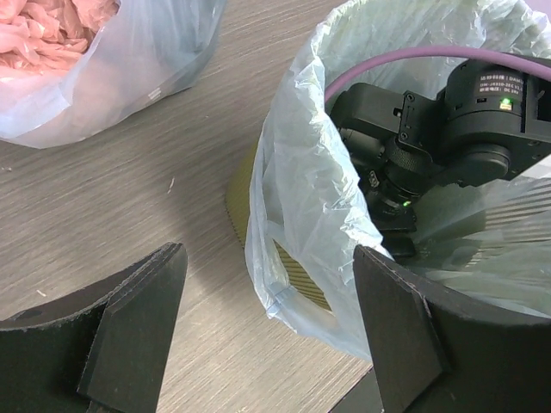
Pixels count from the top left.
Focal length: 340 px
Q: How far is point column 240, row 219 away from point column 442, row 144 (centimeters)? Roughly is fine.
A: 26
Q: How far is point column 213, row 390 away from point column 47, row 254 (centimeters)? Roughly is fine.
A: 25
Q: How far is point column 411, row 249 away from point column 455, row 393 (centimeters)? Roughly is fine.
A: 33
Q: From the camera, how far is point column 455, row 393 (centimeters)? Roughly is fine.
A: 7
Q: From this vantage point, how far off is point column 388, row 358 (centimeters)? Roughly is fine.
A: 10
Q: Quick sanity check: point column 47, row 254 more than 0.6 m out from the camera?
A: No
